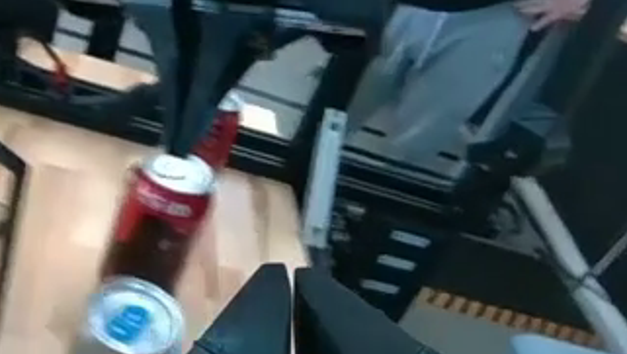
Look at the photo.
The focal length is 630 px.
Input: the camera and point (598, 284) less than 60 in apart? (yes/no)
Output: No
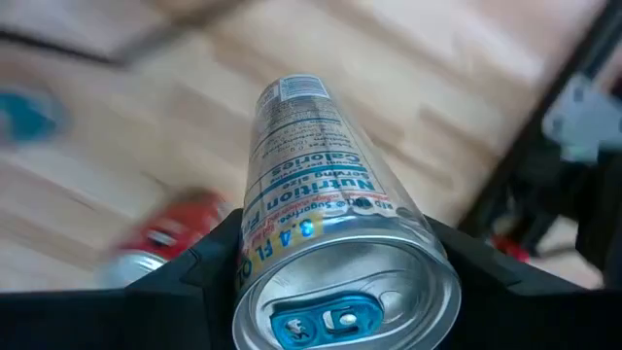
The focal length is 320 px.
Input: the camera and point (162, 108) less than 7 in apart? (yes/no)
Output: No
